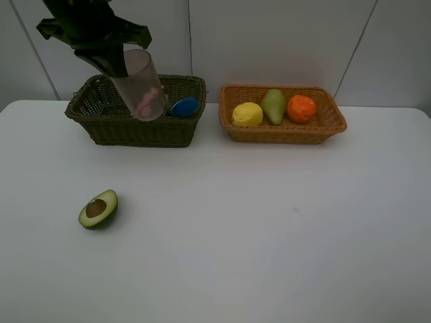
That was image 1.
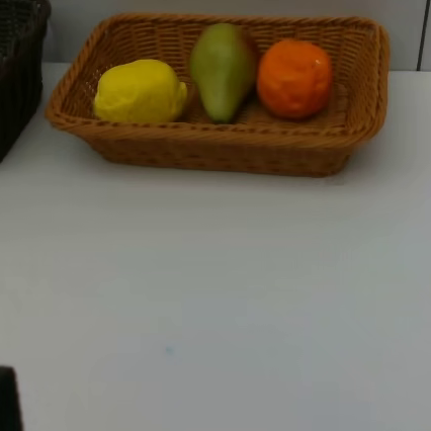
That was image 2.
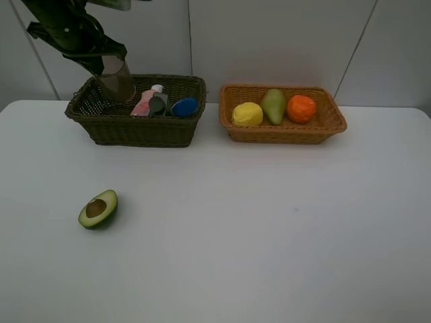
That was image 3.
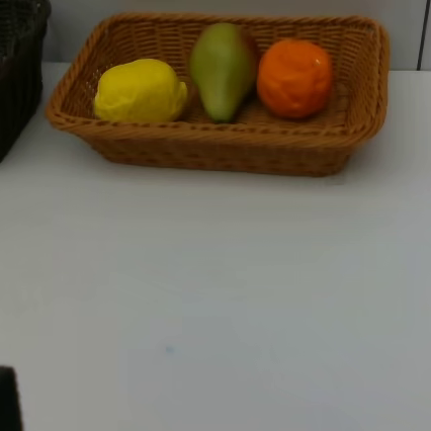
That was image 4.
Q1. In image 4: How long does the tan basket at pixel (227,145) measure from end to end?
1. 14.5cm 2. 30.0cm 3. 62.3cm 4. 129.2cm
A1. 2

